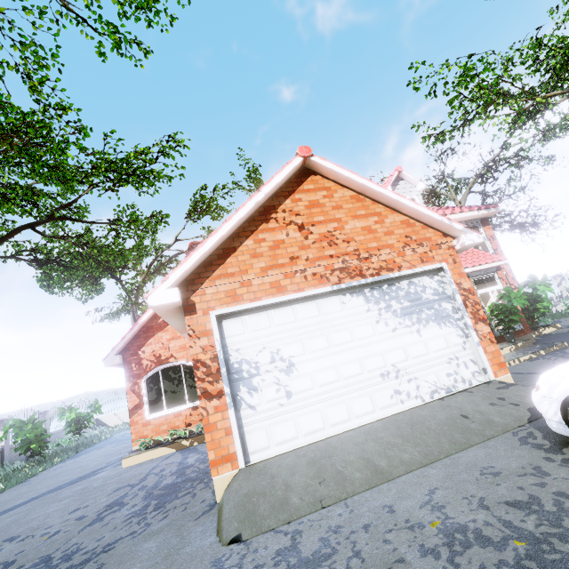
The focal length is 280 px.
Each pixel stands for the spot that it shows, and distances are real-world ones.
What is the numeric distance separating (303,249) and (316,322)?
1496 millimetres

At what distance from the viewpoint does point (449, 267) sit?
20.8 feet

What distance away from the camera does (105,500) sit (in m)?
5.82

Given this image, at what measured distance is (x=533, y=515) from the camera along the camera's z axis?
2.41 metres

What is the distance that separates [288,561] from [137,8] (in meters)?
14.4

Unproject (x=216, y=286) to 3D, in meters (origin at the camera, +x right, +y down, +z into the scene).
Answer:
(-1.25, 0.04, 5.25)

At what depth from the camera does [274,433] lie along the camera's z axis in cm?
479

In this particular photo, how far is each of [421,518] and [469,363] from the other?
13.2 ft

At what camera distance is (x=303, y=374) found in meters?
5.17

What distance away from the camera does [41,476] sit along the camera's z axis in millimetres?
10547

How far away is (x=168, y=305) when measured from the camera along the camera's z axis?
15.9 feet

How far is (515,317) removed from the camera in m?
10.3

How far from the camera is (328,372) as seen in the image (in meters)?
5.26

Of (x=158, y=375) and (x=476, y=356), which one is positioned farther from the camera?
(x=158, y=375)

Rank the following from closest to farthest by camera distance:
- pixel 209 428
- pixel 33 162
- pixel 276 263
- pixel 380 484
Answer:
pixel 380 484
pixel 209 428
pixel 276 263
pixel 33 162

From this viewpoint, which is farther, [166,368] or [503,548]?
[166,368]

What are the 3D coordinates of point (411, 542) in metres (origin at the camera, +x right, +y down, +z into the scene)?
(1.10, 2.24, 2.47)

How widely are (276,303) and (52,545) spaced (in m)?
5.09

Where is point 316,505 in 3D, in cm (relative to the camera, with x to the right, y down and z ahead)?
(38, 266, 343)

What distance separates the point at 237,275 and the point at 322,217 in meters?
2.24

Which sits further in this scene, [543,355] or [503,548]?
[543,355]

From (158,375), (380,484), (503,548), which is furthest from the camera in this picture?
(158,375)

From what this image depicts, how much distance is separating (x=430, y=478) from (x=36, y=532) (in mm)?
6742
